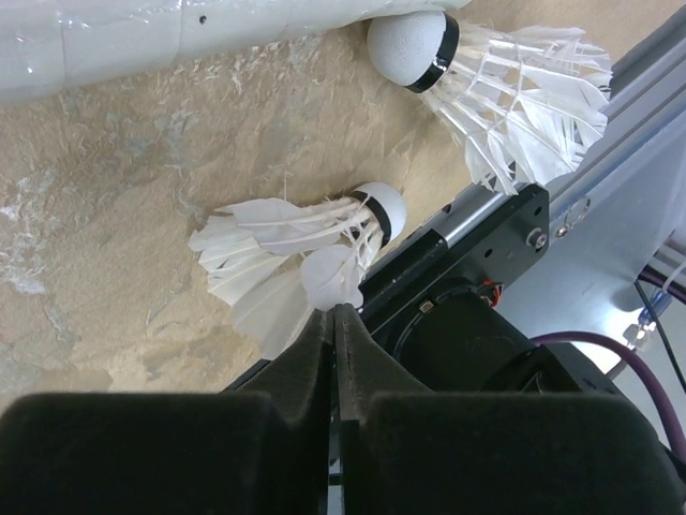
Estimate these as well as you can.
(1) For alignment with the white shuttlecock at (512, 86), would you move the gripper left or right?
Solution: right
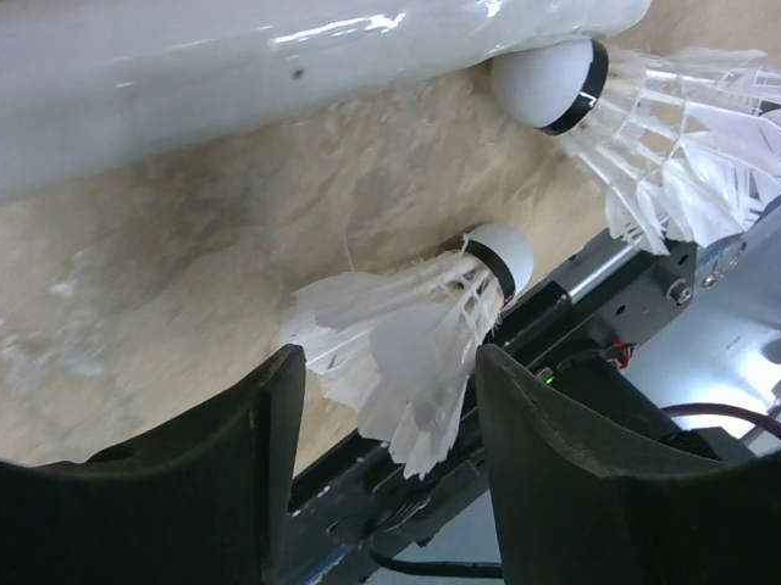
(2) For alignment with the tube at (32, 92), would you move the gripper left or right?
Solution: left
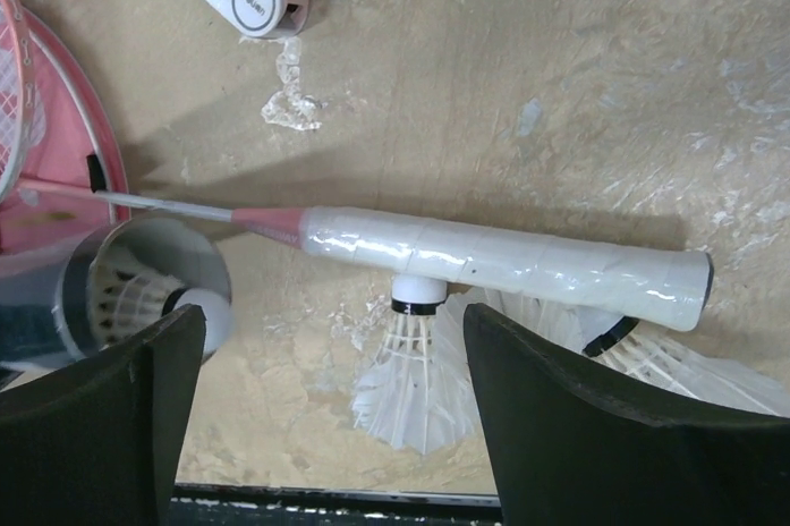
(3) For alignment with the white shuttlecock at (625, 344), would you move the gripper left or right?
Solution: right
